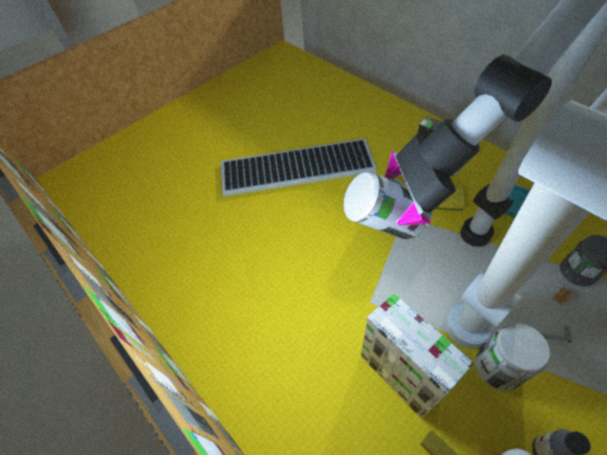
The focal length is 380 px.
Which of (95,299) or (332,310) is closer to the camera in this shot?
(95,299)

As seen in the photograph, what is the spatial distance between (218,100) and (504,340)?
3.657 feet

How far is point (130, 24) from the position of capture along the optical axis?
1.098m

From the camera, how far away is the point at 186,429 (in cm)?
40.2

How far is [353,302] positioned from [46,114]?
99.1cm

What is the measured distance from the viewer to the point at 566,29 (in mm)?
419

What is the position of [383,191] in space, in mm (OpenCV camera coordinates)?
(109, -50, 519)

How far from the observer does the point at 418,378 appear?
0.599 metres

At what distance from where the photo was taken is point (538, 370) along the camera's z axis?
2.054ft

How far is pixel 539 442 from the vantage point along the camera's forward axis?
652mm

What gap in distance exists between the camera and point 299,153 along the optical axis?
3.671 feet

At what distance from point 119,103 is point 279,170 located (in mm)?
574

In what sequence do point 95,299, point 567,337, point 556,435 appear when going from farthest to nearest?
point 567,337 → point 556,435 → point 95,299

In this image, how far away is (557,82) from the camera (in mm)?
585

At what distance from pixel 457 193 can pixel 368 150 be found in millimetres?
280

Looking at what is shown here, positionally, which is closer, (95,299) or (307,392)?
(95,299)

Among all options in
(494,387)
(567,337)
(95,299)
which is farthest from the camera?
(567,337)

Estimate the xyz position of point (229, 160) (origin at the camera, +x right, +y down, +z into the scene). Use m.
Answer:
(-0.216, -0.196, 1.124)

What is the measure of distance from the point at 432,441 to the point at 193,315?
541 millimetres

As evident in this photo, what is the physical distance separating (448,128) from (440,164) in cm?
4.4

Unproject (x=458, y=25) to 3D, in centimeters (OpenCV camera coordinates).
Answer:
(44.9, -58.6, 110.7)

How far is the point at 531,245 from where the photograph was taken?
0.411m
